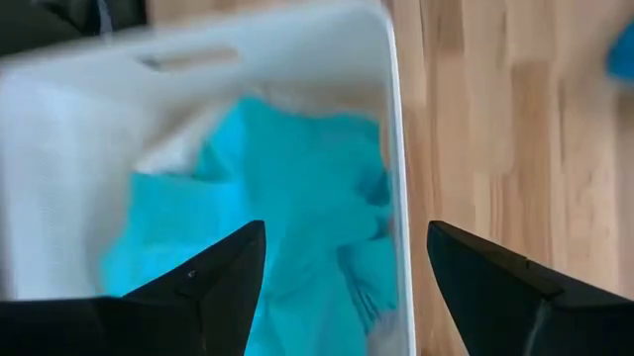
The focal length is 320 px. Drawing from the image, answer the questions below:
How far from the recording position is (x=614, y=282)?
0.34m

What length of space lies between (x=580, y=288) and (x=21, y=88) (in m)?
0.38

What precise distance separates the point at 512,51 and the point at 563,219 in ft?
0.63

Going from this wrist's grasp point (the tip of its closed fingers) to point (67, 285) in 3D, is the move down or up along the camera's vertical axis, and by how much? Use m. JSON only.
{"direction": "down", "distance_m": 0.086}

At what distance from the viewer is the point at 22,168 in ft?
0.90

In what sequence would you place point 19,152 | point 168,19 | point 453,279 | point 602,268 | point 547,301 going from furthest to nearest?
point 168,19 → point 602,268 → point 19,152 → point 453,279 → point 547,301

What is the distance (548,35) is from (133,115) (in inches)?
18.23

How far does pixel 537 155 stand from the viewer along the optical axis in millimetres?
349

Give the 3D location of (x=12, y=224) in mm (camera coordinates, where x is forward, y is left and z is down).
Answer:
(271, 264, 39)

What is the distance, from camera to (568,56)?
33.3cm

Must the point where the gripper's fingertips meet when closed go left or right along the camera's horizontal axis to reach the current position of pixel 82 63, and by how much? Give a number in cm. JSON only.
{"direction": "left", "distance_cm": 20.1}

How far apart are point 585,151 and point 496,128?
3.60 inches

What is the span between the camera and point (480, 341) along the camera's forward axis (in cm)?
7.8

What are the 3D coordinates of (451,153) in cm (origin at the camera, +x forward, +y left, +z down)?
(37.1, -15.0, -2.9)

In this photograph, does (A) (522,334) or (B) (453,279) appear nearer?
(A) (522,334)

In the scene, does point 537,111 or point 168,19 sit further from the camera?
point 168,19

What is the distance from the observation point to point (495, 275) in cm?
7.2

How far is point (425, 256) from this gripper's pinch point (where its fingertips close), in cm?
31.1

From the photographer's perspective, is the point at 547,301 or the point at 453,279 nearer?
the point at 547,301

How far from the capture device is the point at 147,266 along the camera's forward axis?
34.0 centimetres

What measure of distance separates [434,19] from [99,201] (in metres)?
0.42

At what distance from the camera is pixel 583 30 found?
1.076 ft

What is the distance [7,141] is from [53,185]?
5.1cm

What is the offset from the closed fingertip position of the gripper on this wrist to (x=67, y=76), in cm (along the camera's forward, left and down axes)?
(16.5, 23.0, -10.7)

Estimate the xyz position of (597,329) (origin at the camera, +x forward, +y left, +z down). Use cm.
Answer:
(4.9, -4.3, 2.3)

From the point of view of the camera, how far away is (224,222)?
34.9cm

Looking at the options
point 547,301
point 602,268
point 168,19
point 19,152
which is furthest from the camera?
point 168,19
